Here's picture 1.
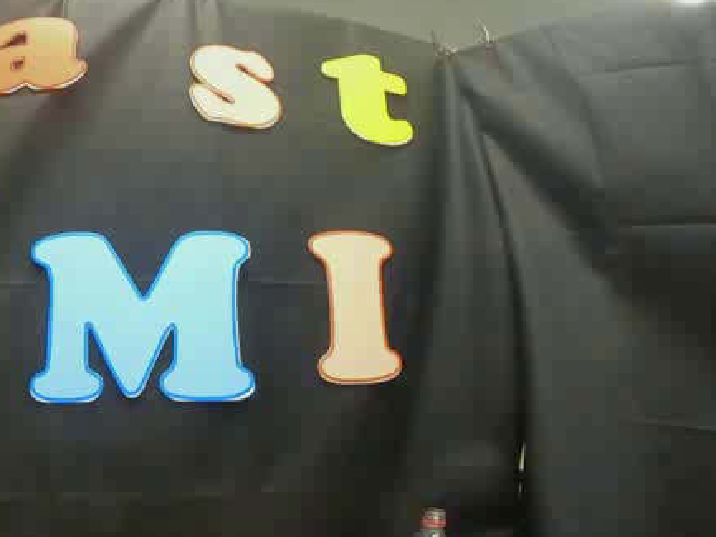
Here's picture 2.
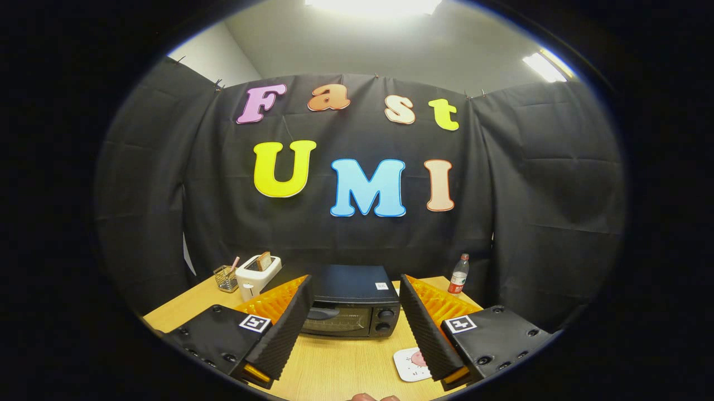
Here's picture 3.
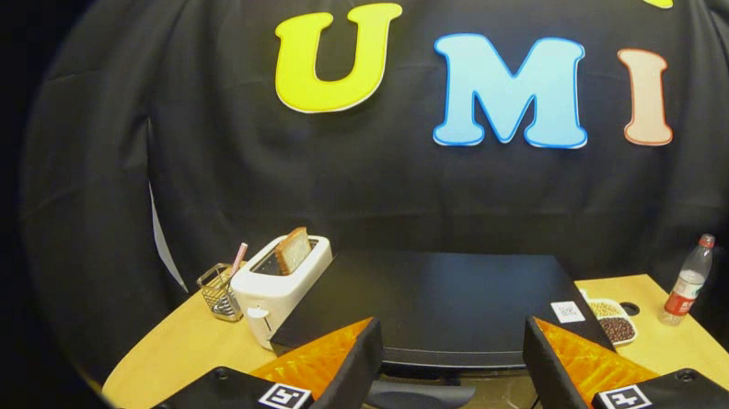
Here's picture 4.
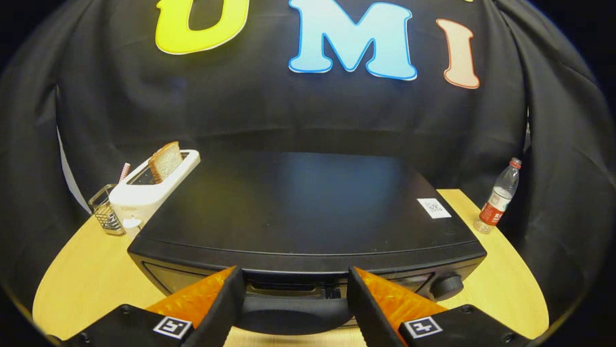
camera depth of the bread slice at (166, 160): 0.32 m
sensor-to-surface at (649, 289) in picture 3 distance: 0.42 m
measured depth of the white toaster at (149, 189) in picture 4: 0.25 m
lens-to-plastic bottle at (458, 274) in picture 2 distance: 0.55 m
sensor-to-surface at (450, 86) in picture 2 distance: 0.85 m
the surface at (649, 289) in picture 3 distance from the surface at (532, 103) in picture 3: 0.59 m
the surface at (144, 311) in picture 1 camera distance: 0.74 m
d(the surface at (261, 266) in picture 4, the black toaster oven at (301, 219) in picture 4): 0.06 m
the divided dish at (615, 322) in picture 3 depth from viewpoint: 0.35 m
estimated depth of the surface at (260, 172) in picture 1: 0.89 m
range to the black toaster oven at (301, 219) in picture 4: 0.18 m
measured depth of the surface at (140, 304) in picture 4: 0.20 m
